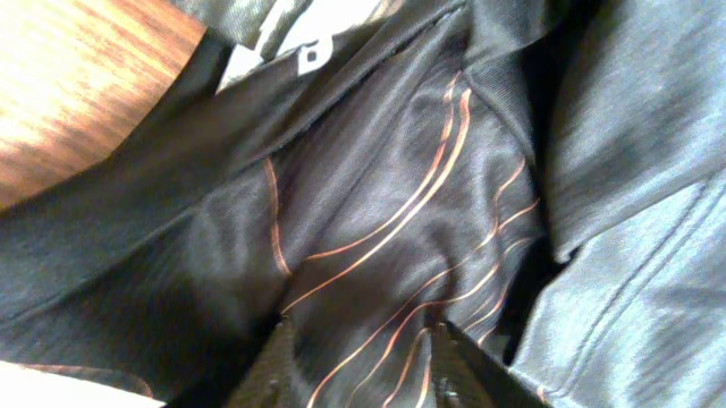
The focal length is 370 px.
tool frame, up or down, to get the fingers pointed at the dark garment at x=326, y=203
Up

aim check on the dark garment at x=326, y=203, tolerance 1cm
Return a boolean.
False

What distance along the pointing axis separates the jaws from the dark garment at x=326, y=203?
1.2cm

